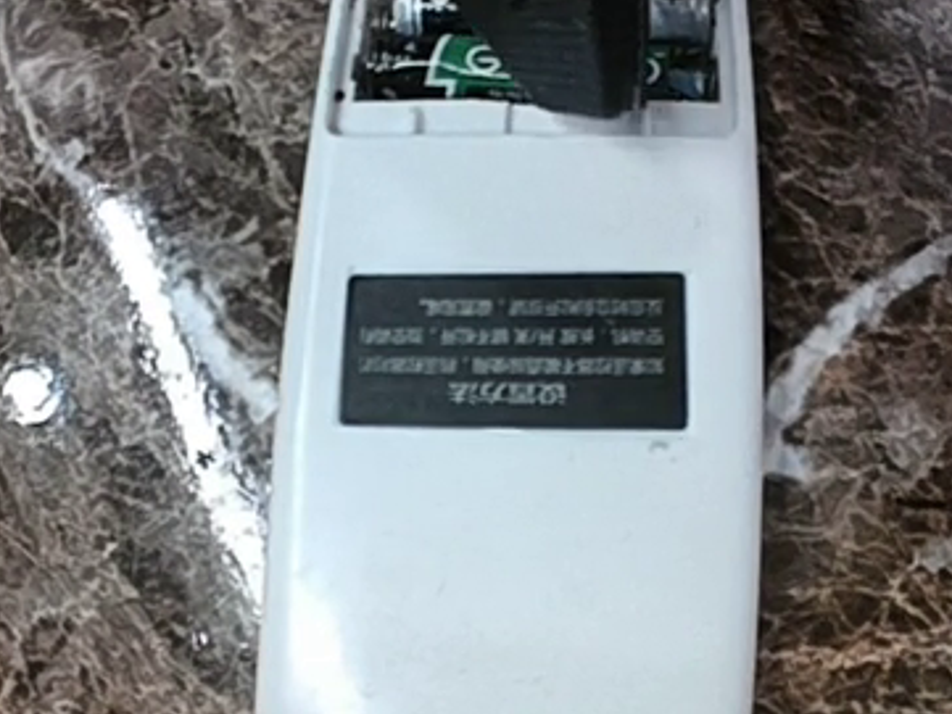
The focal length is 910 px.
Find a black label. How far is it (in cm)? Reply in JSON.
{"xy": [523, 351], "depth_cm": 9.5}
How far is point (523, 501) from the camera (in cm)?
9.1
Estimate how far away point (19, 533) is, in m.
0.12
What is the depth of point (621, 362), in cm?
9.4
